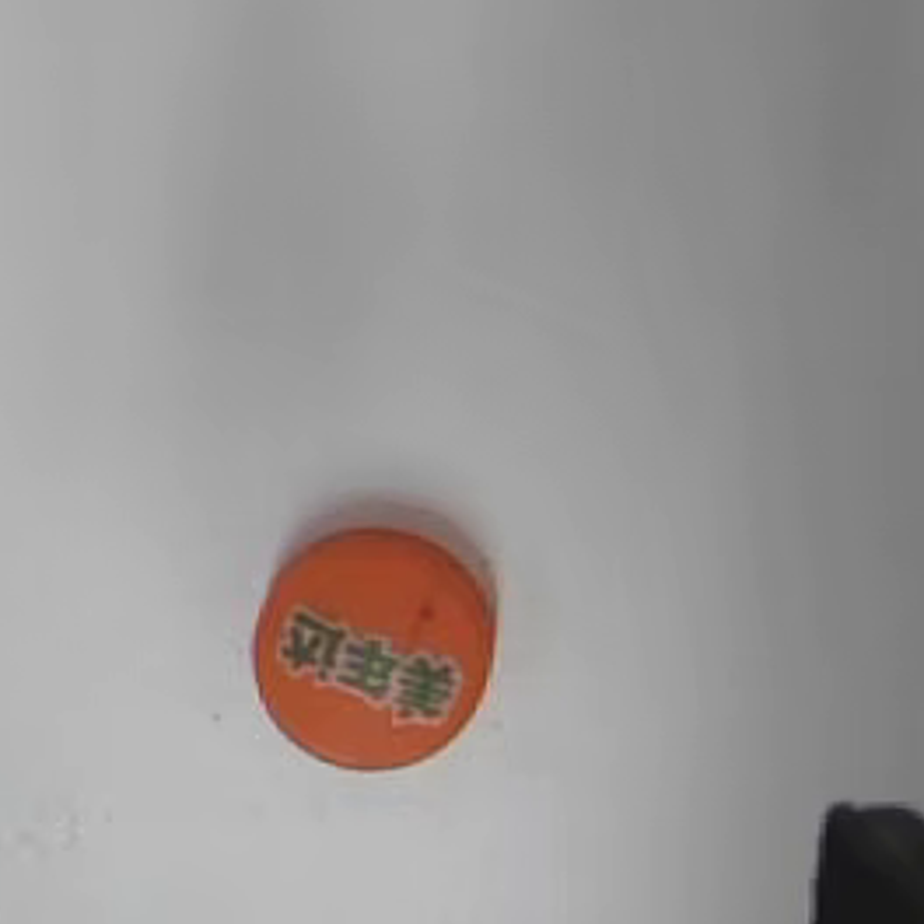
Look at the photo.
(1) gripper aperture needed for the orange cap?
Solution: Approximately 0.028m
(2) distance camera the orange cap
Solution: Approximately 0.200m
